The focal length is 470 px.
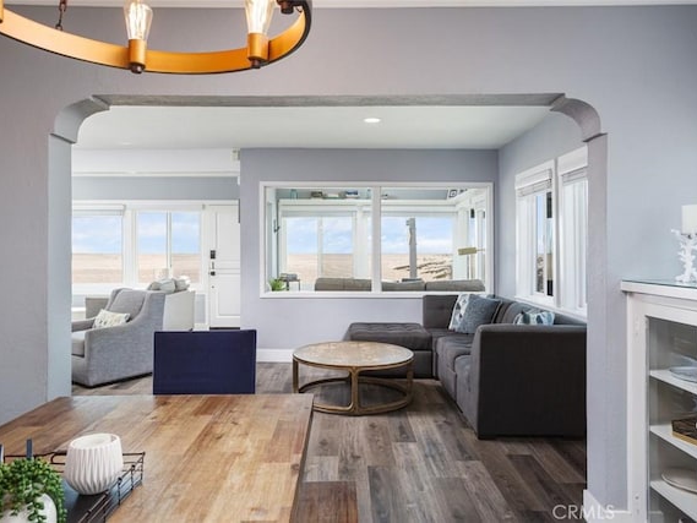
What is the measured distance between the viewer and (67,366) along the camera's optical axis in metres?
2.32

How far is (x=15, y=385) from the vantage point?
216 cm

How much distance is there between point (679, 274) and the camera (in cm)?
214

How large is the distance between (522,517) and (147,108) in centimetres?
409

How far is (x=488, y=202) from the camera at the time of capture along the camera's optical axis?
5.74 metres

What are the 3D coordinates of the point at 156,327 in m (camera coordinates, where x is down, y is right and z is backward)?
(0.71, -2.06, -5.03)

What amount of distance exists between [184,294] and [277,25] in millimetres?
5294

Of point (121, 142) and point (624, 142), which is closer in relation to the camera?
point (624, 142)

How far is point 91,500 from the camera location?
102 centimetres

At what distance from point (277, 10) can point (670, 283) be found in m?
2.08

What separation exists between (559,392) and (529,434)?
1.17ft

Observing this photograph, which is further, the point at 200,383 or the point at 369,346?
the point at 369,346

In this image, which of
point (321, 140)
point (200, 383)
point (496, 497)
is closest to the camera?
point (200, 383)

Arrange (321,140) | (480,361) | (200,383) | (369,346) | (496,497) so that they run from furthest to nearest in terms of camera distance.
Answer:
(321,140)
(369,346)
(480,361)
(496,497)
(200,383)

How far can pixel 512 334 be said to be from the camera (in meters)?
3.16

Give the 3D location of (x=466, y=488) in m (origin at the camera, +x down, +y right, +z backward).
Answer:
(1.24, 0.65, -2.58)

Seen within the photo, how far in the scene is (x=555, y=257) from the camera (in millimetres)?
4147

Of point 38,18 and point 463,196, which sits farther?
point 463,196

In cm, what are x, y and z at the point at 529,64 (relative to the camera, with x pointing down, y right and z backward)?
(-90, 83, -215)

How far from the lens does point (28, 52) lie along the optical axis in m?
2.16

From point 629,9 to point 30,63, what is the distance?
2.77 meters

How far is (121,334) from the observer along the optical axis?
4704mm

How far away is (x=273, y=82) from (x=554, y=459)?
2.76 meters
